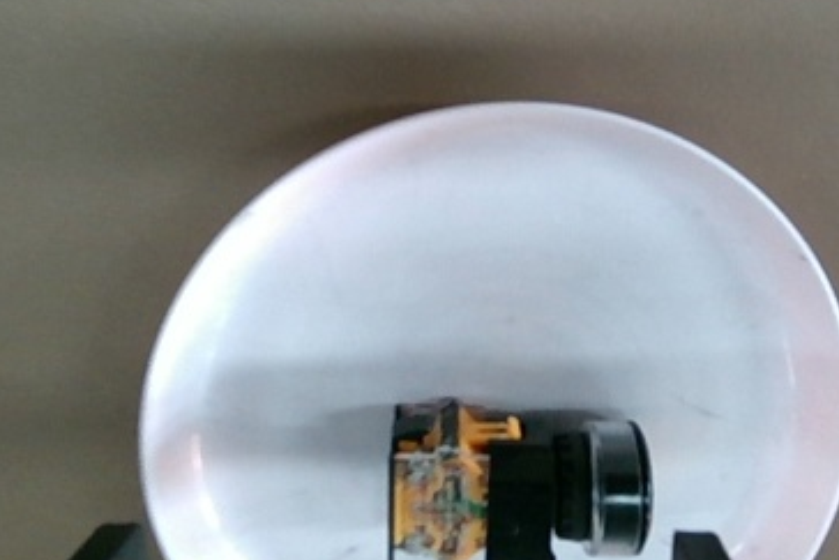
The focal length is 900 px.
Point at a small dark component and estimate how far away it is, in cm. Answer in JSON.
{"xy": [487, 482], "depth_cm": 21.0}
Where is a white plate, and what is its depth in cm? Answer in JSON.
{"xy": [503, 256], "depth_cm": 22.5}
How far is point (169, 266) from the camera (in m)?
0.225
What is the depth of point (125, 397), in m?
0.233
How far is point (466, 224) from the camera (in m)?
0.221
